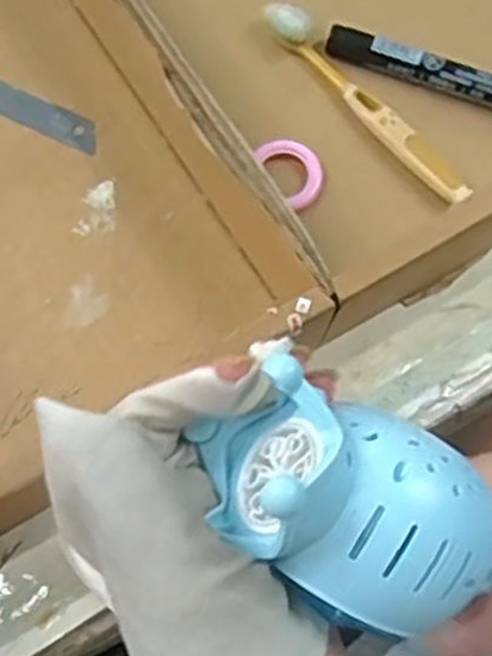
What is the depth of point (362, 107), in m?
0.399
